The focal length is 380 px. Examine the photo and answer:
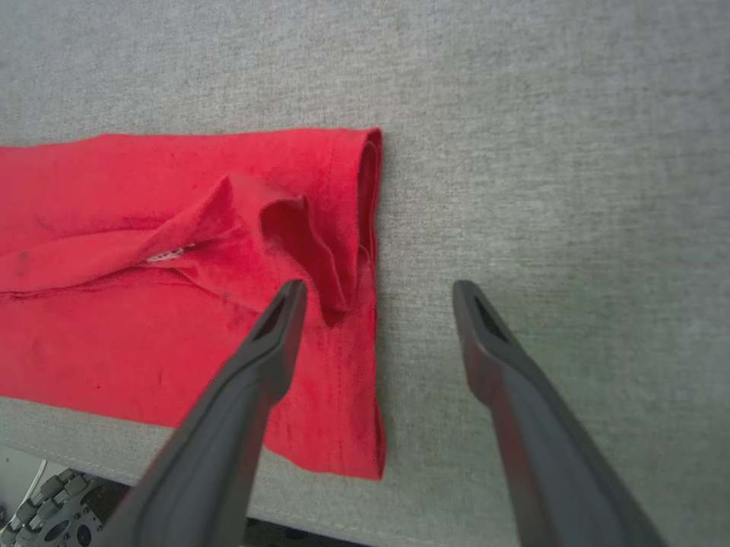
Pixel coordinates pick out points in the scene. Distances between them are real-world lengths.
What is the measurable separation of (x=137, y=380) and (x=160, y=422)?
0.023 metres

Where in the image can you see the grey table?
[575,151]

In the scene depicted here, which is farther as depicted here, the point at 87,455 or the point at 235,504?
the point at 87,455

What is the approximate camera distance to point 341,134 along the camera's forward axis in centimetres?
13.6

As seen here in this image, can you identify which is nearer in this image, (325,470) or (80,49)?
(325,470)

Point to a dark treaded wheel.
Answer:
(53,516)

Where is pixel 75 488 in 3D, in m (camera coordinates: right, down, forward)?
(-0.353, 0.262, 0.449)

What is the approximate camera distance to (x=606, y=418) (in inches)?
4.52

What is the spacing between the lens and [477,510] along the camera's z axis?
4.99 inches

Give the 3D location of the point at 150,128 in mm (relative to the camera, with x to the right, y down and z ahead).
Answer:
(-102, -69, 177)

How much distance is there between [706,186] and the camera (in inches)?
4.30

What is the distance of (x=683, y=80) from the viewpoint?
11.3 centimetres

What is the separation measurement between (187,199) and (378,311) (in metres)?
0.091

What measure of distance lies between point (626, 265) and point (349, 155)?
0.323 ft

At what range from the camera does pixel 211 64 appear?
0.170m

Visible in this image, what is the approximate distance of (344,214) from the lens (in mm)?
133

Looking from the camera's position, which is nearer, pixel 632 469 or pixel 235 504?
pixel 235 504

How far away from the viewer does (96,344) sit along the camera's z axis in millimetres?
181

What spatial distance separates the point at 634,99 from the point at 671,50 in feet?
0.067
